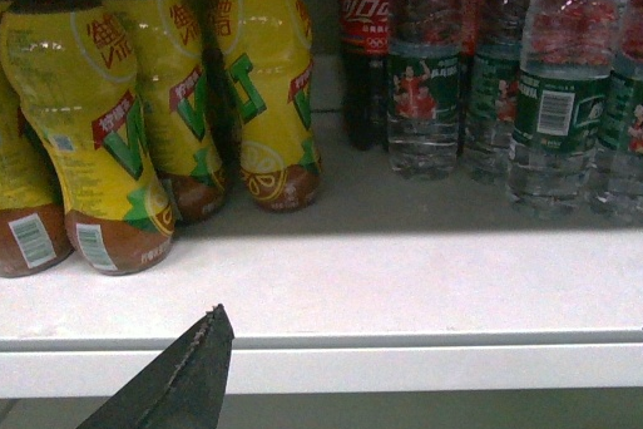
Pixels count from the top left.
Q1. Is the cola bottle at <364, 43> to your left, gripper-wise?
A1. yes

Q2. By how much should the gripper move forward to bring its tips level with the cola bottle at <364, 43>? (in cm)
A2. 40.9 cm

